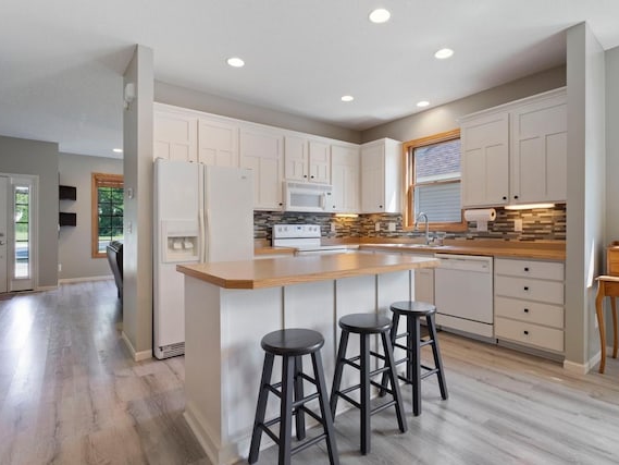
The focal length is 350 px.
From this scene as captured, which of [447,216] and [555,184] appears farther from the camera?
[447,216]

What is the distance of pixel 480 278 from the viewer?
3226mm

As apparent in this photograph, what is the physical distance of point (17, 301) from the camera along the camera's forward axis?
546 cm

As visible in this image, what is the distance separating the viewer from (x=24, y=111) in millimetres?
4765

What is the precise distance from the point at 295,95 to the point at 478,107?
210cm

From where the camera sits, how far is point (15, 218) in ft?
20.3

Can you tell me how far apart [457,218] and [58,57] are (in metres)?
4.40

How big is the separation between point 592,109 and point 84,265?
28.1 ft

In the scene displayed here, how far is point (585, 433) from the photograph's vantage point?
1.81 metres

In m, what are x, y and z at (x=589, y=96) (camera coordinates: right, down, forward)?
(2.15, -1.05, 2.59)

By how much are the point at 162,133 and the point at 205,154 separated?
1.49 feet

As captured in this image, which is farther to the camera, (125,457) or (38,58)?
(38,58)

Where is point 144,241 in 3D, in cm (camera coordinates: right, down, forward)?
(-140, 7, 303)

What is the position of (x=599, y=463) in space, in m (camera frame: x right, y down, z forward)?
(1.36, 1.08, 1.58)

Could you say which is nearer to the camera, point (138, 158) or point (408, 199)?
point (138, 158)

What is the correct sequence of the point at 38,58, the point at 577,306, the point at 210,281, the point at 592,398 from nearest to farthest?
1. the point at 210,281
2. the point at 592,398
3. the point at 577,306
4. the point at 38,58

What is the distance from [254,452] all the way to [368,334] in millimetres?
764

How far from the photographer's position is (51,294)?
5985 millimetres

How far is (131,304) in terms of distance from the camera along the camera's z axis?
3.24 m

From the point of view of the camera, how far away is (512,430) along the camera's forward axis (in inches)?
72.9

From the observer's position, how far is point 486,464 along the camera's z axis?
1.59m

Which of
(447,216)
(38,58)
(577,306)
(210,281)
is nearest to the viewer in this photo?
(210,281)

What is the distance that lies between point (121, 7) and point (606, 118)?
154 inches
